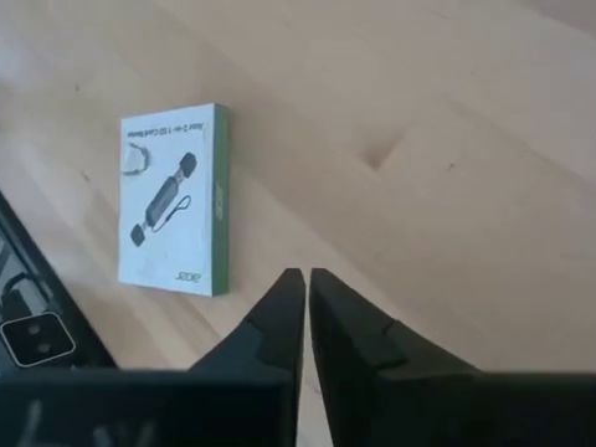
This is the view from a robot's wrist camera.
Report the depth value at the packet at pixel <173, 198>.
1: 9.3 cm
2: 40.8 cm
3: 24.9 cm
4: 15.2 cm
3
What depth does the camera see pixel <159, 204> at?
1: 49.7 cm
2: 6.7 cm
3: 25.5 cm
4: 13.1 cm
3
Range to pixel <191, 185>?
1: 9.6 cm
2: 15.3 cm
3: 38.5 cm
4: 24.2 cm
4
Determine whether pixel <575, 230> is positioned at a distance of less than 11 cm from the camera.
1: No
2: Yes
1
So which is further, pixel <112, 320> or pixel <570, 116>?
1: pixel <570, 116>
2: pixel <112, 320>
2
Along the camera's depth axis, how much farther is pixel <87, 286> than pixel <358, 94>?
1: 21.1 cm
2: 10.1 cm
3: 4.8 cm
2
Can you estimate how far the packet at pixel <173, 198> is from pixel <191, 185>?
1.7 cm
